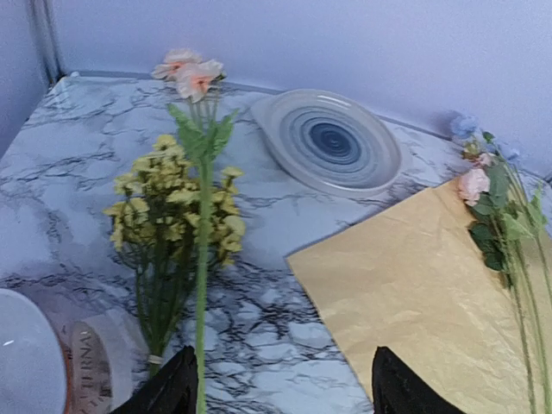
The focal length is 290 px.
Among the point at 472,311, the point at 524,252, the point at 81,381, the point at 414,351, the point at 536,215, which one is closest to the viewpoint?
the point at 81,381

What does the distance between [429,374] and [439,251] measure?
14.5 centimetres

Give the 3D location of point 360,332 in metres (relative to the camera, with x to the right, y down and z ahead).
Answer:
(0.071, 0.109, 0.243)

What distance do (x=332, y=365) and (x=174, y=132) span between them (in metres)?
0.30

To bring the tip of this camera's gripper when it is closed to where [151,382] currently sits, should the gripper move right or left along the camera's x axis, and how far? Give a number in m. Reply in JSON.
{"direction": "left", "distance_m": 0.038}

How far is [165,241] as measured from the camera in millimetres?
223

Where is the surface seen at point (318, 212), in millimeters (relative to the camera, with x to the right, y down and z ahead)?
(40, 0, 309)

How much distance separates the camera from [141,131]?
313mm

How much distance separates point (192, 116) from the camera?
345 millimetres

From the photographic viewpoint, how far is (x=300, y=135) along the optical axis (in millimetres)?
353

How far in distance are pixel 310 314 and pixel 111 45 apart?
0.47m

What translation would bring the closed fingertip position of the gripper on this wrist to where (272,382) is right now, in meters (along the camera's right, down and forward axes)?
(-0.008, 0.082, 0.113)

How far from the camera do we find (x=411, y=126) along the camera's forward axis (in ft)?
1.56

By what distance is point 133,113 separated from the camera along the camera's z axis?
326 millimetres

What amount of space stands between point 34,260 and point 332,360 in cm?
28.7

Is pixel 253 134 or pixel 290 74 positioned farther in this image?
pixel 290 74

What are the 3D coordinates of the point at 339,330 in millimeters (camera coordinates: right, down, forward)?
(51, 104, 241)

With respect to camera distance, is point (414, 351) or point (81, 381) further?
point (414, 351)

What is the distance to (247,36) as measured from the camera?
36.3cm

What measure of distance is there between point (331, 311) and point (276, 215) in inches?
4.31

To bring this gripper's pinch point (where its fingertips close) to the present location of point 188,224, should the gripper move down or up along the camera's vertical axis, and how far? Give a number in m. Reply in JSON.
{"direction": "up", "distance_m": 0.043}

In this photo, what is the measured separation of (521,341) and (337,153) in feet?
1.18

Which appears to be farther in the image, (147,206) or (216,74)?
(216,74)

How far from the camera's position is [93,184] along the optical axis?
0.26 metres

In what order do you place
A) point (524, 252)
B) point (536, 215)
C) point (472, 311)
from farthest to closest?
1. point (524, 252)
2. point (536, 215)
3. point (472, 311)

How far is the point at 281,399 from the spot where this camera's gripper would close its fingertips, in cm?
14.2

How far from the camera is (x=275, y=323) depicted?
0.23 metres
